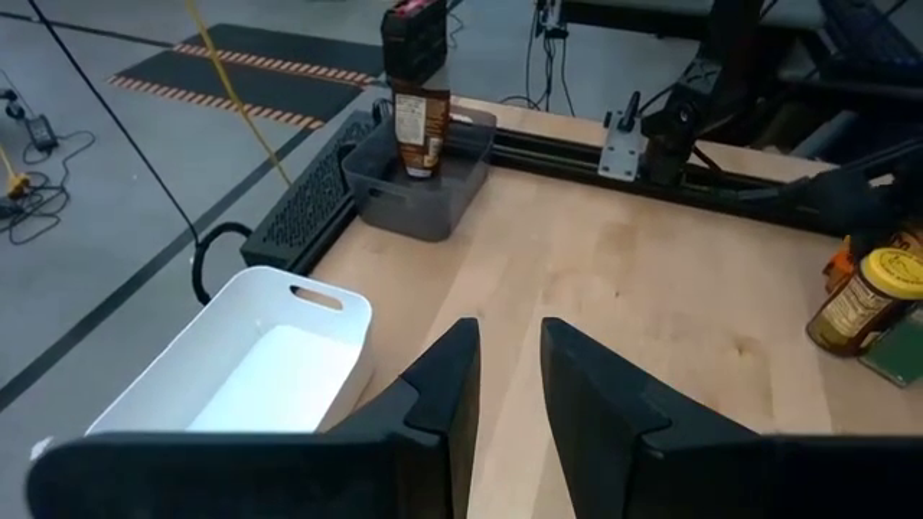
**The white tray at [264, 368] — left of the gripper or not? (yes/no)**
Yes.

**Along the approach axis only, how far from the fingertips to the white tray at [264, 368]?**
About 29 cm.

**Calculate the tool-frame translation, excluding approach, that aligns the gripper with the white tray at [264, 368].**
Left: 20 cm; down: 19 cm.

